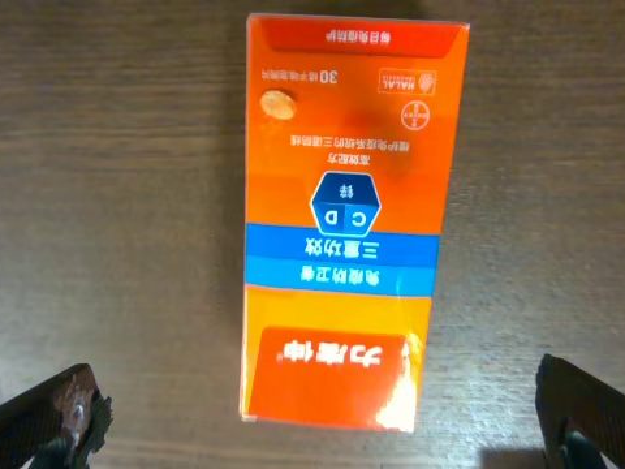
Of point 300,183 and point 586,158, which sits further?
point 586,158

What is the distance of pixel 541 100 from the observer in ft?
0.56

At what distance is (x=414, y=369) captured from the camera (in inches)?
6.05

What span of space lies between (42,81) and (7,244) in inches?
3.03

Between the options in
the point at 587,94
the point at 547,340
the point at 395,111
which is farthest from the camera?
the point at 547,340

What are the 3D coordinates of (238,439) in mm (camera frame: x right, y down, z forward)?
(-37, 103, 210)

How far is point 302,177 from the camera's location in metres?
0.14

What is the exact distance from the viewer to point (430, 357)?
195 mm

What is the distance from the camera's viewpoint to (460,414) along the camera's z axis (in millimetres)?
202

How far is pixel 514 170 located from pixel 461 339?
7.8 centimetres

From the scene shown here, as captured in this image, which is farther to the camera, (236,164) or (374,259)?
(236,164)

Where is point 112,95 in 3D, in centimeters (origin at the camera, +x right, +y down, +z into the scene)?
(-8.5, -5.9, 17.5)

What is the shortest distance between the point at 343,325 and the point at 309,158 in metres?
0.06

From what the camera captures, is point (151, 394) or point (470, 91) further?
point (151, 394)

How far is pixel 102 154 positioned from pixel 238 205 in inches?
2.51

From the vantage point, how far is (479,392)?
199 millimetres

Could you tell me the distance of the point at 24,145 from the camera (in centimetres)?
18.1

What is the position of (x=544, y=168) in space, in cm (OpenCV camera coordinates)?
(9.5, -2.7, 17.5)

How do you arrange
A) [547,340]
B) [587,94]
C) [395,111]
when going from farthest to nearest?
[547,340], [587,94], [395,111]

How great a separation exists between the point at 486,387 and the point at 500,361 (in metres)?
0.01

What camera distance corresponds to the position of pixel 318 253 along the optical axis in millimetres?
145

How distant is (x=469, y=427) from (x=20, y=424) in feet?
0.63

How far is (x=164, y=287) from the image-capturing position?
19.3 centimetres
